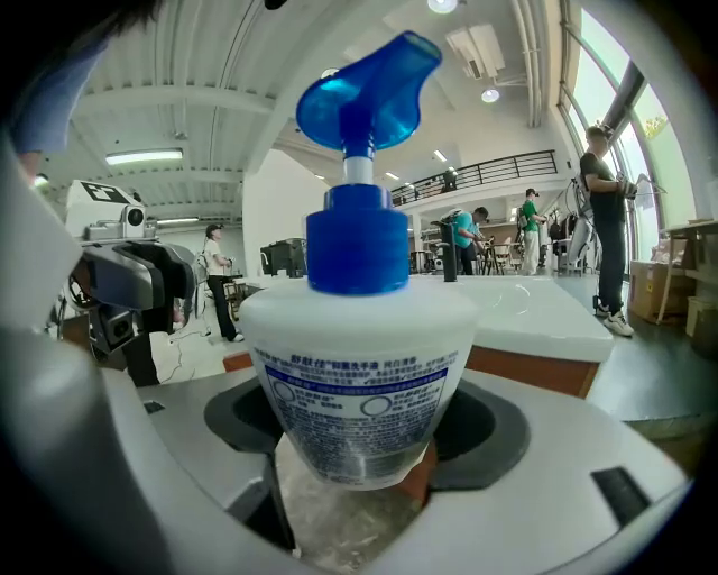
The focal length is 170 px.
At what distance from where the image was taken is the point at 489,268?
2.61 meters

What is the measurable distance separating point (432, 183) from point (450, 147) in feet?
5.11

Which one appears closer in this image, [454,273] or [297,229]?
[454,273]

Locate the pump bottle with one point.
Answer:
(359, 370)

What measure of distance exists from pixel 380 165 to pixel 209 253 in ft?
26.55

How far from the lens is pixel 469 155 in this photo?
4.40 m

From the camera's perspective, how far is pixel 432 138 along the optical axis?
16.482 feet

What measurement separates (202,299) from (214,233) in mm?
936

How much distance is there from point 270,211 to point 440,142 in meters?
6.42

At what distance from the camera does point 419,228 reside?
6.22 m

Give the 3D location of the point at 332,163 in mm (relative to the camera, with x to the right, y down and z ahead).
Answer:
(-1296, -5638, 7045)

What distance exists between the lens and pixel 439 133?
15.516ft

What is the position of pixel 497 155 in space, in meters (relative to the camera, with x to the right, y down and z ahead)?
(4.336, -4.008, 3.725)

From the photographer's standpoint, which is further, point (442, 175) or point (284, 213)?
point (442, 175)

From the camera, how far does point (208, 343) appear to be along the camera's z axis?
5.963 feet

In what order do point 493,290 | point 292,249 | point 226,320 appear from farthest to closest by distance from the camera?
1. point 292,249
2. point 226,320
3. point 493,290

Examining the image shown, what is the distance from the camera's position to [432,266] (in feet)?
19.04

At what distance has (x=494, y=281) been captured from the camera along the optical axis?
16.51 inches
